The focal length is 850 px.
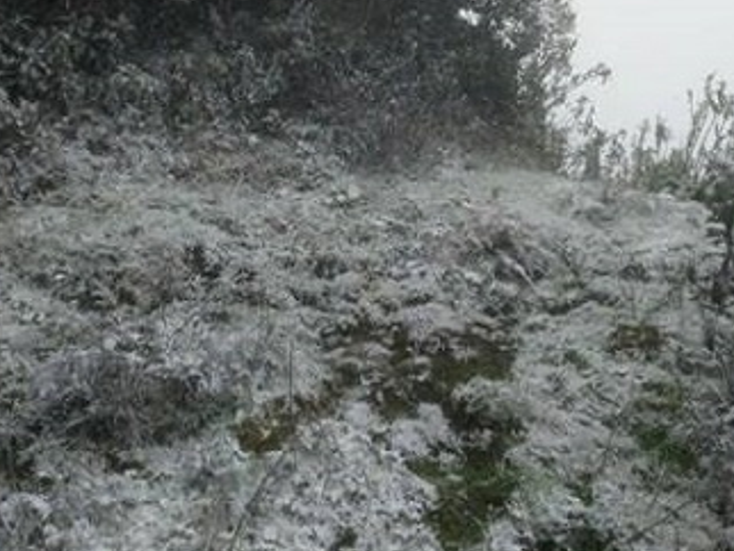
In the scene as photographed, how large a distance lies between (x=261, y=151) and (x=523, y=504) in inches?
210

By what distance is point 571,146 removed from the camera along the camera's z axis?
44.0ft

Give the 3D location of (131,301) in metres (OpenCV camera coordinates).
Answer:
(-1.76, 0.18, 6.28)

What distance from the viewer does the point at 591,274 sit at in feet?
25.8

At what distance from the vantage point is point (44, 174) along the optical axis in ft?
25.4

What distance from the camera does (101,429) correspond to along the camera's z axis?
500cm

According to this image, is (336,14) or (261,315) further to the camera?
(336,14)

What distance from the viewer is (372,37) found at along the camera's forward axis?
12.1 metres

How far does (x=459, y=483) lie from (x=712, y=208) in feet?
8.43

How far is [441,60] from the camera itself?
12.3 metres

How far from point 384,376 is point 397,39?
24.3 feet

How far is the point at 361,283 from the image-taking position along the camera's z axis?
23.3 ft

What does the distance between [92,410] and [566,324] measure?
3.87m

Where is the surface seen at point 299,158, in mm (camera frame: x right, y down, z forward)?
(-770, -1343, 9486)

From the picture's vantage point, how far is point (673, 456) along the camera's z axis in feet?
18.7

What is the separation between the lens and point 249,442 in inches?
205

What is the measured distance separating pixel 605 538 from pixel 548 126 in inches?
370

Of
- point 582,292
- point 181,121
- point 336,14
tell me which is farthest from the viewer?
point 336,14

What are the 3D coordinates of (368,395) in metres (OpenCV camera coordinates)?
(0.00, 0.79, 5.91)

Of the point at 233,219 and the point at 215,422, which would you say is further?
the point at 233,219

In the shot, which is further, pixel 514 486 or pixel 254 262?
pixel 254 262

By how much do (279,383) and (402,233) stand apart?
109 inches

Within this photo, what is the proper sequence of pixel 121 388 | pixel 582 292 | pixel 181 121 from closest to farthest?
pixel 121 388 → pixel 582 292 → pixel 181 121
